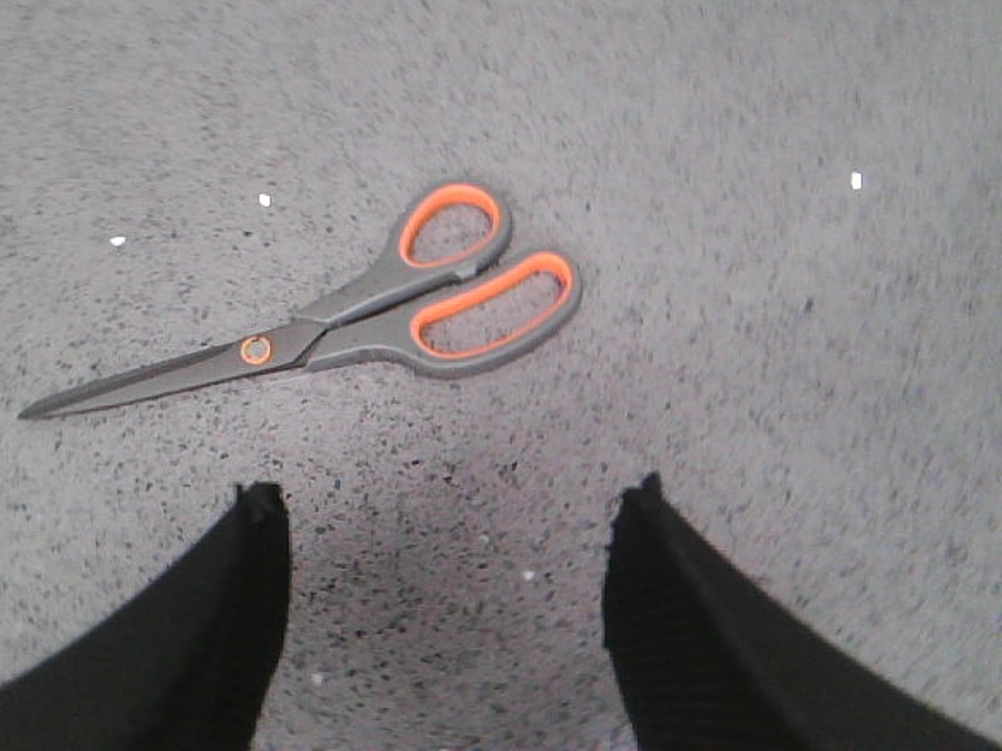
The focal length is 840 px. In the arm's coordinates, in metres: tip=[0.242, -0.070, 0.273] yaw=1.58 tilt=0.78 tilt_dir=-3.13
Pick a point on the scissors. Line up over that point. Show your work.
Scissors: at (377, 320)
Where the gripper would land: (435, 623)
Gap right in the picture ~ -0.024 m
Gap up in the picture ~ 0.100 m
Picture right, in the arm's axes = (cos(yaw), sin(yaw)) = (cos(1.58), sin(1.58)) = (-0.009, 1.000)
Picture up, in the arm's axes = (-sin(yaw), cos(yaw)) = (-1.000, -0.009)
Move = gap right * picture right + gap up * picture up = -0.024 * (-0.009, 1.000) + 0.100 * (-1.000, -0.009) = (-0.100, -0.025) m
Target = tip + move = (0.242, -0.070) + (-0.100, -0.025) = (0.142, -0.095) m
Distance to move = sqrt((-0.100)**2 + (-0.025)**2) = 0.103 m
Lined up already (within 0.02 m)? 0.103 >= 0.02, so no
